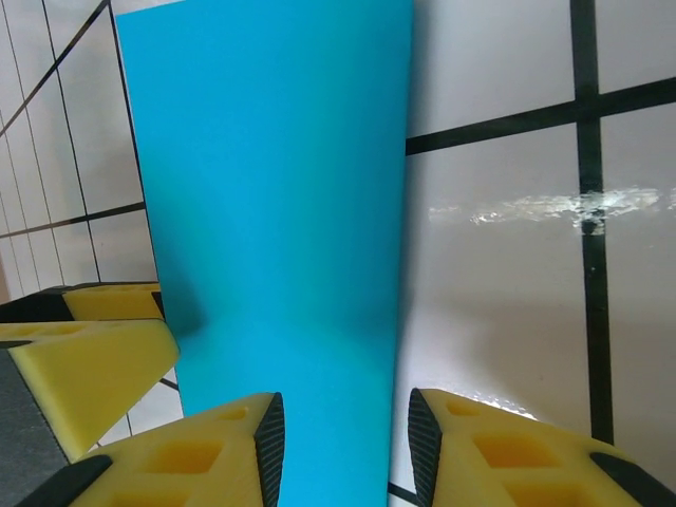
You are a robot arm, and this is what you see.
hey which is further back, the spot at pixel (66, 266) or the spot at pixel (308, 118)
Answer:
spot at pixel (66, 266)
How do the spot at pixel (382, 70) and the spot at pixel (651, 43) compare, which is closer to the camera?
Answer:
spot at pixel (651, 43)
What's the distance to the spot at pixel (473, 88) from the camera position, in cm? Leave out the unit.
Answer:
9
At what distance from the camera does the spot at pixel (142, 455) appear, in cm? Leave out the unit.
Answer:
6
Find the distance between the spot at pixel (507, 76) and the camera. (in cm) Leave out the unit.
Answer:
8
